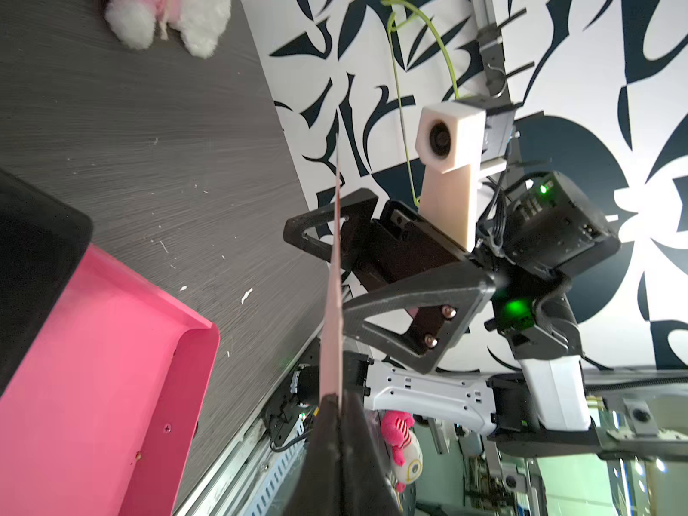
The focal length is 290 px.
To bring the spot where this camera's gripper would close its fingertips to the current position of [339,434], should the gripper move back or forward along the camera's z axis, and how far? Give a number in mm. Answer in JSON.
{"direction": "back", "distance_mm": 20}

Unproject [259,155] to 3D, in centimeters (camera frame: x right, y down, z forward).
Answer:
(-17.4, -20.0, 58.3)

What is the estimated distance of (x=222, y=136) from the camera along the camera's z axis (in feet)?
1.63

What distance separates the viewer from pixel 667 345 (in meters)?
0.59

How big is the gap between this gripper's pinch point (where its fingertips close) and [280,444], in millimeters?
470

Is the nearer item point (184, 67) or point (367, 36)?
point (184, 67)

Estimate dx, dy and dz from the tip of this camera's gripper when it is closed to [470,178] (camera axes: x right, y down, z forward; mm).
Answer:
(76, -90, 71)

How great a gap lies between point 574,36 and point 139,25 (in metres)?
0.67

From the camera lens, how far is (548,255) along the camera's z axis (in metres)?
0.22

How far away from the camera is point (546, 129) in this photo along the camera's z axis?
0.55 metres

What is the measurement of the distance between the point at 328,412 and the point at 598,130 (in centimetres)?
68.0

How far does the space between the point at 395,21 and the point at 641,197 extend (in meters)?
0.56

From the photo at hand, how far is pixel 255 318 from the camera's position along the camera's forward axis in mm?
497

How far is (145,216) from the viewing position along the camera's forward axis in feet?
1.16

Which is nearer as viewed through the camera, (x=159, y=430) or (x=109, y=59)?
(x=159, y=430)

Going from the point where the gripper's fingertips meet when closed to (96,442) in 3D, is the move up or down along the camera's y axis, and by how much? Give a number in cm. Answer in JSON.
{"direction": "down", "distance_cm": 9.5}

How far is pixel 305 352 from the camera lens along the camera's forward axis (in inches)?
23.39

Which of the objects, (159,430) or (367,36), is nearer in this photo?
(159,430)

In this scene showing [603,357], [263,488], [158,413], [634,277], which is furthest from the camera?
[603,357]

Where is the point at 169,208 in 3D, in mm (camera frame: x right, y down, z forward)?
(-239, -64, 385)

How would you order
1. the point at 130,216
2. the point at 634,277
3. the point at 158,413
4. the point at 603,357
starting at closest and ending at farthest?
the point at 158,413, the point at 130,216, the point at 634,277, the point at 603,357

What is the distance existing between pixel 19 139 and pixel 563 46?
762mm

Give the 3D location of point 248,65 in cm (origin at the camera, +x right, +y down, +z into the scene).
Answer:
(-20.6, -38.9, 60.3)

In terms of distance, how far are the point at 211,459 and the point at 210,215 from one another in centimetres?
32.0

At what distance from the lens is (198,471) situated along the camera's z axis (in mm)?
366

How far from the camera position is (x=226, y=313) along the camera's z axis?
17.44 inches

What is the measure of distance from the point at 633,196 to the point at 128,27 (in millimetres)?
832
